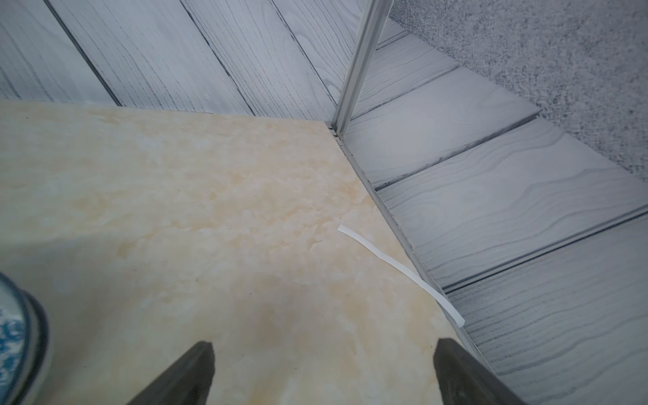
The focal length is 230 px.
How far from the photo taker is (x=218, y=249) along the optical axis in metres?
0.266

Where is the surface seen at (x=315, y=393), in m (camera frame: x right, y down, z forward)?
(-0.005, 0.154, 0.207)

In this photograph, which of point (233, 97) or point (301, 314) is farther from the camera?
point (233, 97)

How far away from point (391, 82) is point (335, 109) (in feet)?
0.486

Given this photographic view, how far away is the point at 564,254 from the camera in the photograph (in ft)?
0.908

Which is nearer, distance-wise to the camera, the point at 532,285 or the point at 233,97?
the point at 532,285

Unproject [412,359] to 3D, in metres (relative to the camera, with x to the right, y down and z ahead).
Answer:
(0.101, 0.152, 0.250)

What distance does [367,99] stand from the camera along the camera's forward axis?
0.496m

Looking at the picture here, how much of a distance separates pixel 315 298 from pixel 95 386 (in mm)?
190

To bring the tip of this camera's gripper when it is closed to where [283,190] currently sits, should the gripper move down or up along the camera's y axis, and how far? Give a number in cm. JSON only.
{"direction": "up", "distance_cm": 8.2}

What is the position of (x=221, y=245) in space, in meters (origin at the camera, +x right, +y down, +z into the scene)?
(-0.118, 0.038, 0.270)

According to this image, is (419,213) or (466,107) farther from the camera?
(419,213)

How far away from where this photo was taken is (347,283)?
28.6 centimetres

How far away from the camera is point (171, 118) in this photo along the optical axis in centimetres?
38.9

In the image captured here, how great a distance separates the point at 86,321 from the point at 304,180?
11.50 inches

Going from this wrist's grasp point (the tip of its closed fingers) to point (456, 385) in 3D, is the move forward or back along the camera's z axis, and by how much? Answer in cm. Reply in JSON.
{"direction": "back", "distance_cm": 1.7}

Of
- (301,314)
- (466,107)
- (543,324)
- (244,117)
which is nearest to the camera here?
(301,314)

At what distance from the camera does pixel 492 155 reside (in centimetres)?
32.5

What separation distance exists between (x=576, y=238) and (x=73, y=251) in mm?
550

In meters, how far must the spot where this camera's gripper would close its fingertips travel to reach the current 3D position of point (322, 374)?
0.154

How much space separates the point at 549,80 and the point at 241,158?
1.371 feet

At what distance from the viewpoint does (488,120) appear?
0.324m

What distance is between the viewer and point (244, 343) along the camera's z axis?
0.704 feet

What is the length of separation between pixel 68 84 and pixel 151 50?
0.130m

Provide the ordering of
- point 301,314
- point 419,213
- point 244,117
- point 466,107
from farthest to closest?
point 244,117 > point 419,213 > point 466,107 > point 301,314

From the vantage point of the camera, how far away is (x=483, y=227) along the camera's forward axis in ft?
1.082

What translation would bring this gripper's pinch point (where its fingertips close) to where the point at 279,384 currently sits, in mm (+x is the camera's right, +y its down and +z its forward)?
(-37, 94, 108)
